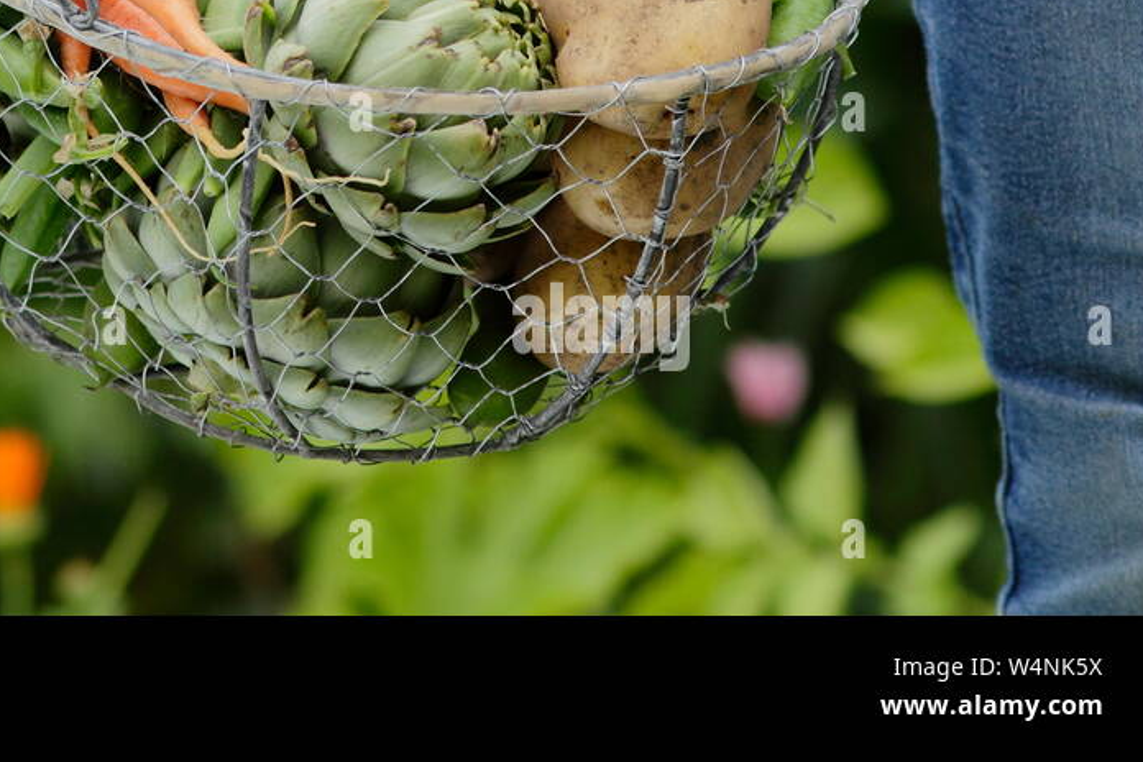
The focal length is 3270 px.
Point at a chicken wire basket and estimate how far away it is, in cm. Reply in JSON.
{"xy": [299, 166], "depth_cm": 91.6}
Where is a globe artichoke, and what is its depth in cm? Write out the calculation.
Location: (301, 307)
Edge pixels: (109, 222), (450, 411)
Apparent size = √((450 − 109)² + (411 − 222)²) = 390 px
True size ≈ 11.4 cm
Depth = focal length × true size ÷ apparent size = 3270 × 11.4 ÷ 390 = 95.6 cm
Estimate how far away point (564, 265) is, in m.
0.970
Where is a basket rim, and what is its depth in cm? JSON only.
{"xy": [337, 92], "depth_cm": 88.7}
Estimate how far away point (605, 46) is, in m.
0.941
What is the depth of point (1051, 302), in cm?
109.2
